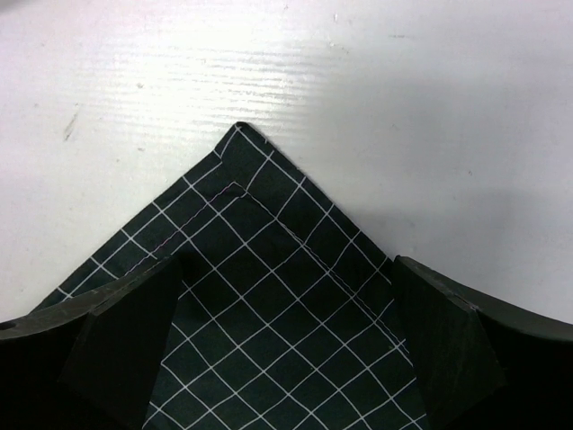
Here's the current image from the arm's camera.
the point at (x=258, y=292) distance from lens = 15.4 centimetres.
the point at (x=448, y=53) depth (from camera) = 12.2 centimetres.
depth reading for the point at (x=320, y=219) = 14.4 centimetres.
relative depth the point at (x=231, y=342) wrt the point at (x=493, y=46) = 4.2 centimetres.
